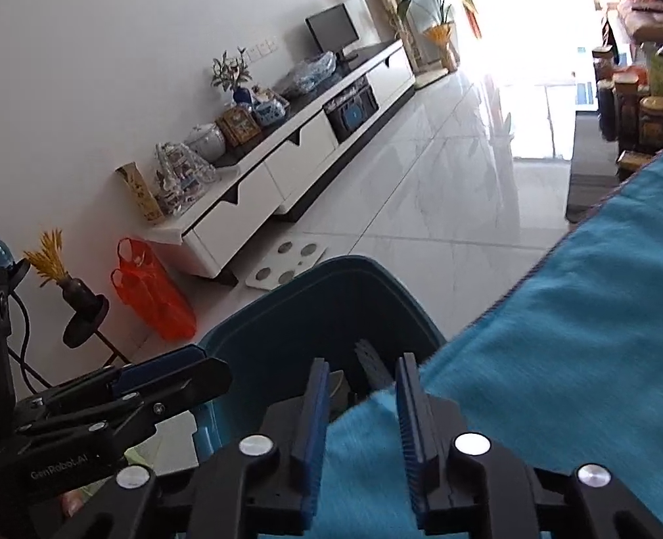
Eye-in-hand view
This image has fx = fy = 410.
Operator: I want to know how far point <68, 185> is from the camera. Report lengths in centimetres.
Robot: That's 134.6 cm.
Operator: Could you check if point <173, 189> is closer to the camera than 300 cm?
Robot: yes
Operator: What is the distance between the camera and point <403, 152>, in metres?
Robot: It's roughly 2.022 m from the lens.
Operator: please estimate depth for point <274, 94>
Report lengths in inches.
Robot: 79.5 in or so.
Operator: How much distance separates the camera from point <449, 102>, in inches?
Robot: I'd say 91.3 in.
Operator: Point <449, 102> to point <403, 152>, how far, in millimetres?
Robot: About 646 mm apart.
